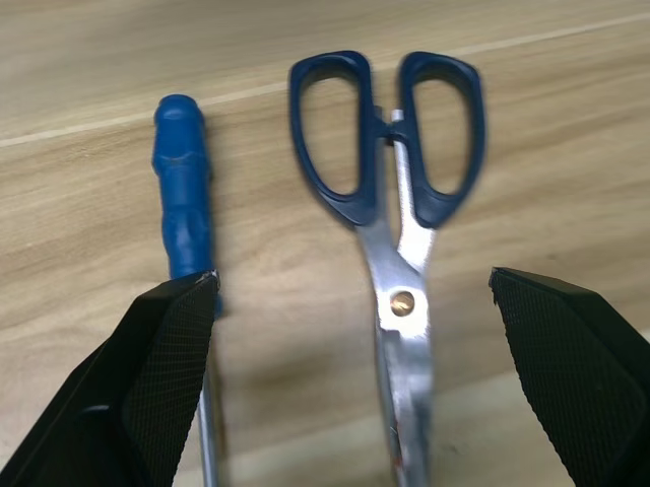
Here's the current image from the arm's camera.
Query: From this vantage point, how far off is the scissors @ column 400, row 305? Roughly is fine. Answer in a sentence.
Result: That's 0.15 m.
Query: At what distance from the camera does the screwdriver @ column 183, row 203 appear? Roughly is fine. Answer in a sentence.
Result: I'd say 0.14 m.
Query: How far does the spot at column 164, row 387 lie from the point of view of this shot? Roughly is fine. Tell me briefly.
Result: Around 0.07 m.
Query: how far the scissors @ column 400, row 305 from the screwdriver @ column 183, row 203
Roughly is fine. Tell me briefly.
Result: roughly 0.09 m
